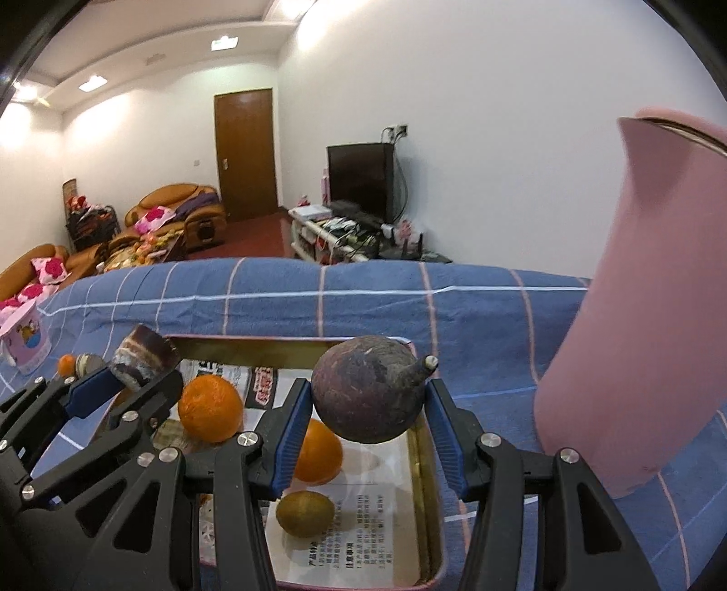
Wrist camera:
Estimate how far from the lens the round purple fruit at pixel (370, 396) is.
0.10 m.
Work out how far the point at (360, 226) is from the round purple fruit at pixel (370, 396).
1.59 m.
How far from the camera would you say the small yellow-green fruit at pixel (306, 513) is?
0.11 m.
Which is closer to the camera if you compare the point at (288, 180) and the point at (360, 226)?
The point at (360, 226).
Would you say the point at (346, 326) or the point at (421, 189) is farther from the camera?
The point at (421, 189).
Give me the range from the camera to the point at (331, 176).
1.87 m.
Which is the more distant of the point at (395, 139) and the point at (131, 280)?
The point at (395, 139).
